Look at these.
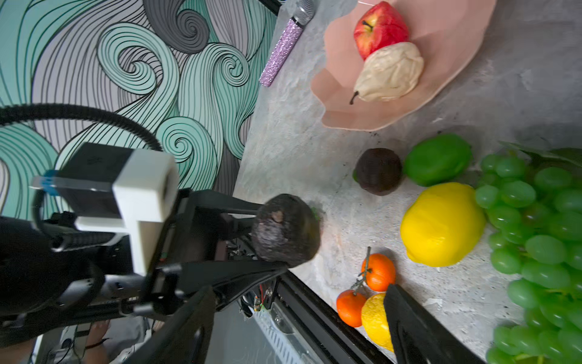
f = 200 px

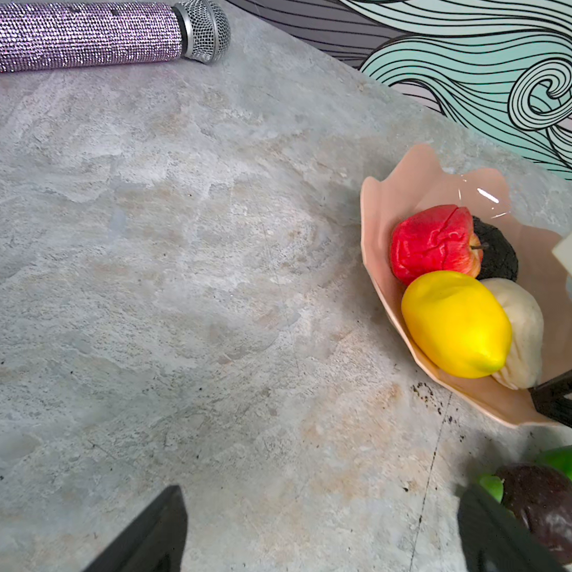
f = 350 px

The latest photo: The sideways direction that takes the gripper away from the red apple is left.
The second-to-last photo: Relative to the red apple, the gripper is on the left.
